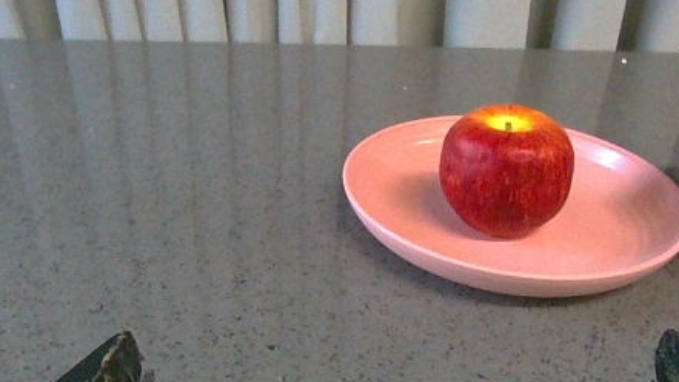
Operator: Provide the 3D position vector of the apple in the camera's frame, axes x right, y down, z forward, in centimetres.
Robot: (8.9, -2.7, 30.8)
